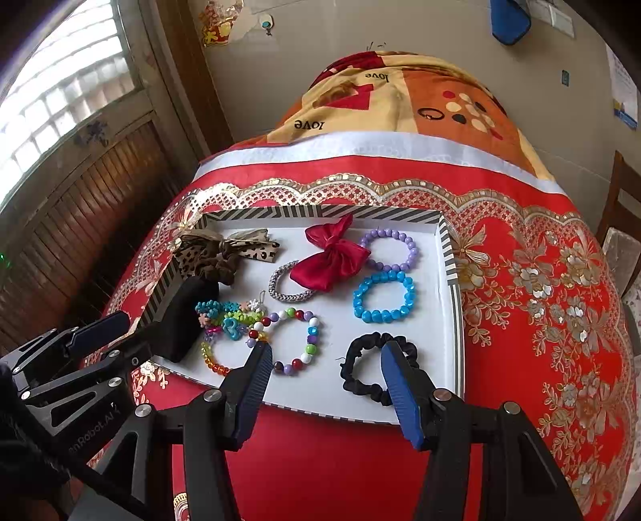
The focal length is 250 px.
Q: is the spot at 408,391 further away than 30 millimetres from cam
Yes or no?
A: Yes
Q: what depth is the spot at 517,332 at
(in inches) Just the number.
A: 7.5
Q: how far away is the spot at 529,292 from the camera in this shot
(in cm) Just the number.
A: 21.2
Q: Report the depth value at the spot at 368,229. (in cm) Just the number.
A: 29.6
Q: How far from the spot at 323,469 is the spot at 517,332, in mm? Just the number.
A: 224
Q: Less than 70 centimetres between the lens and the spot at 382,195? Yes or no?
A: Yes
